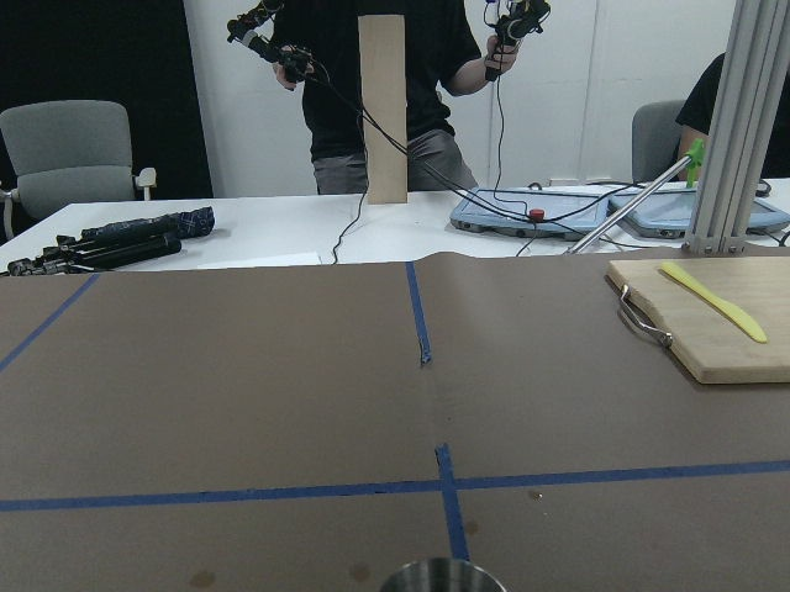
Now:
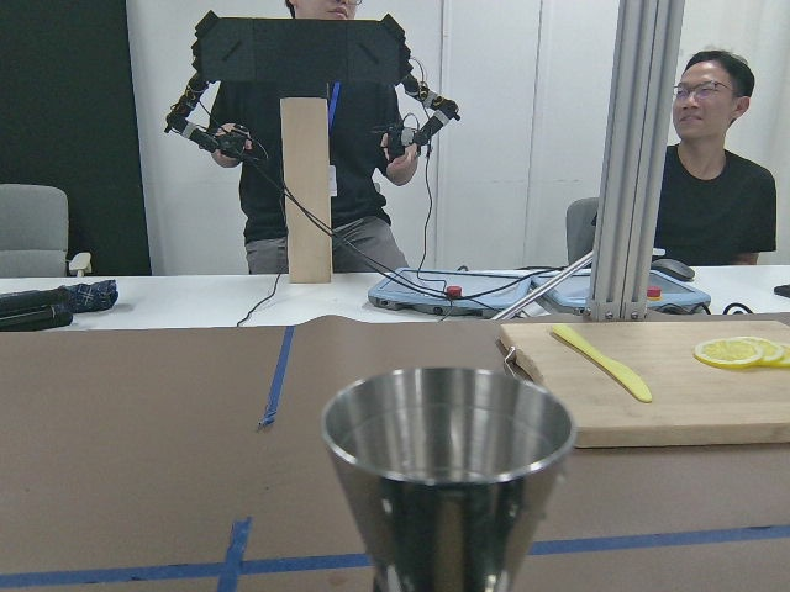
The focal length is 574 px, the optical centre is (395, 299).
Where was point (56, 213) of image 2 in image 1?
[118, 129]
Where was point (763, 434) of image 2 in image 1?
out of view
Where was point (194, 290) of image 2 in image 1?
[280, 213]
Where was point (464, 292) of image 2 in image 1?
[547, 215]
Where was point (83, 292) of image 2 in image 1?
[186, 220]
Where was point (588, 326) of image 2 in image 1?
[692, 262]
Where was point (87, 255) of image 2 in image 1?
[152, 171]
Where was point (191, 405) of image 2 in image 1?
[354, 342]
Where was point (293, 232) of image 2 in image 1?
[371, 154]
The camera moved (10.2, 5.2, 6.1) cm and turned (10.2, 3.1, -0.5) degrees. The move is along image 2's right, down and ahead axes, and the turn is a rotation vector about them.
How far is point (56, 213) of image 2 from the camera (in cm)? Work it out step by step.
In image 1: (118, 129)
Lens distortion: small
With the camera's turn undone = (118, 129) rotated by (-10.2, -3.1, 0.5) degrees = (91, 230)
Disparity in x = 91 - 56 = 35 px
Pixels from centre = 91 - 395 = -304 px
Depth = (focal length × move right - pixels from centre × move ahead) / disparity = (574 × 10.2 - (-304) × 6.1) / 35 = (5854.8 - (-1854.4)) / 35 = 7709.2 / 35 = 220.3 cm
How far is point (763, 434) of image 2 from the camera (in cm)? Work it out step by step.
In image 1: out of view, so can't triangulate
Depth ≈ 42.7 cm
